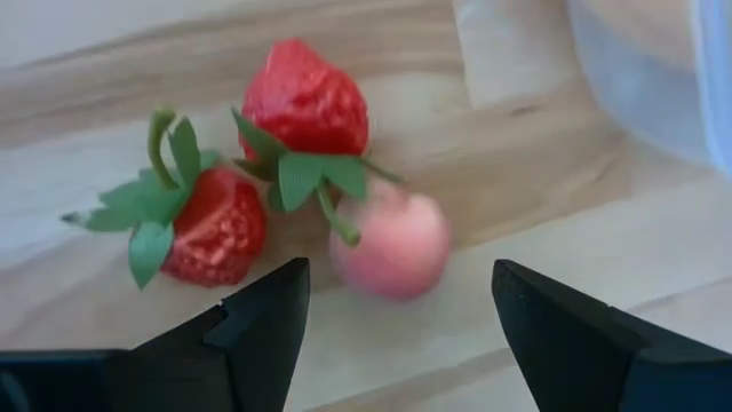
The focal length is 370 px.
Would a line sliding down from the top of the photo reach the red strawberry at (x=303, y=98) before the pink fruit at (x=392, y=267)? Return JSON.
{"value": "yes"}
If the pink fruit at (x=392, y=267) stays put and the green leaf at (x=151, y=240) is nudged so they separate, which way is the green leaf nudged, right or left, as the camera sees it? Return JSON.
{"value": "left"}
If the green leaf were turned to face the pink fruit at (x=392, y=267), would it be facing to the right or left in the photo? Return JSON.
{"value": "right"}
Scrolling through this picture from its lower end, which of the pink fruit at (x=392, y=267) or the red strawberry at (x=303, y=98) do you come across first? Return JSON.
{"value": "the pink fruit"}
